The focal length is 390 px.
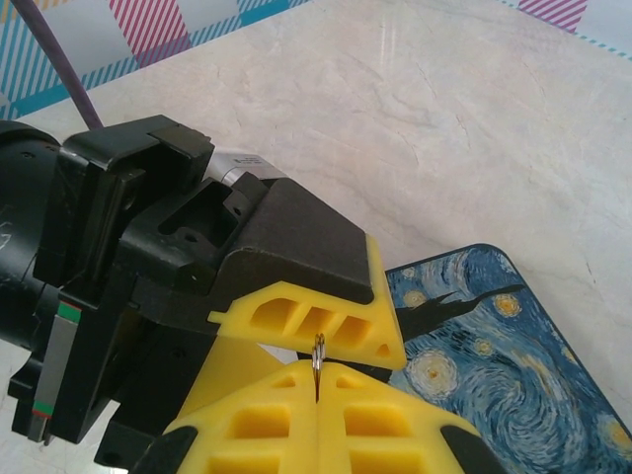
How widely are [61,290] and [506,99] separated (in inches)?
17.53

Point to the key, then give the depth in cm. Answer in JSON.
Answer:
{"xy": [318, 354], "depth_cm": 9.2}

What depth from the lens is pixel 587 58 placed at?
0.433 meters

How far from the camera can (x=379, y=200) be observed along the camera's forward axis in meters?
0.347

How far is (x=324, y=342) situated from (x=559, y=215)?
0.302 m

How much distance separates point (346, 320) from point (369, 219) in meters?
0.239

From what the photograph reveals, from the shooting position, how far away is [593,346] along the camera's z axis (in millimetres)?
258

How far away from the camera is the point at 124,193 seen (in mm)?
79

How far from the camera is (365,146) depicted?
0.388 m

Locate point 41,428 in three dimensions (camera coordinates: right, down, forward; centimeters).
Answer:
(-7.7, 5.4, 11.0)

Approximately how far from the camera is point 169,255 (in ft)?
0.255

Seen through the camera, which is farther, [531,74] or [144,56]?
[144,56]

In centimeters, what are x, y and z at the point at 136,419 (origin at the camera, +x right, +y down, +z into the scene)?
(-5.0, 5.1, 10.9)

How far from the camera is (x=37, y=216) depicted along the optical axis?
0.096 meters

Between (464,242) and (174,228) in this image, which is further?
(464,242)

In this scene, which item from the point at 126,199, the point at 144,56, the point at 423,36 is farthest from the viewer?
the point at 144,56

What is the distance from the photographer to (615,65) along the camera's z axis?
1.379ft

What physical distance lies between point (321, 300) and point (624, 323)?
0.911 feet
